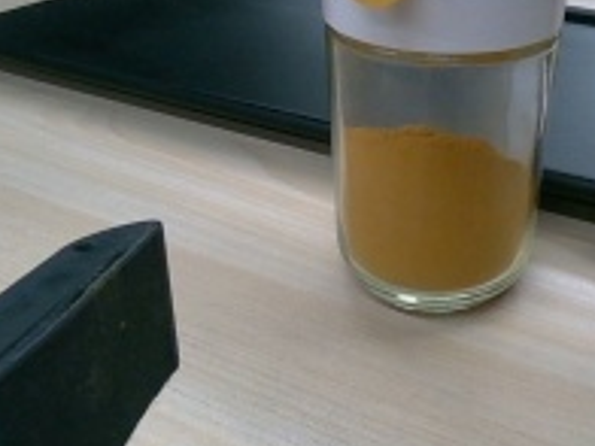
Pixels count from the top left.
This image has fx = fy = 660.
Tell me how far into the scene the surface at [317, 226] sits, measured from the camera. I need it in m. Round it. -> It's about 0.27 m away.
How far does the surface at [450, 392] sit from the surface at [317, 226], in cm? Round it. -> Around 10 cm.
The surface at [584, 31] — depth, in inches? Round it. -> Somewhere near 16 in.
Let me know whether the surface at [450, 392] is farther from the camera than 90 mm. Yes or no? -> yes
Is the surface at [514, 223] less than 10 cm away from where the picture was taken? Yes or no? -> no
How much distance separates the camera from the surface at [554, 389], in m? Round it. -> 0.19 m or so.
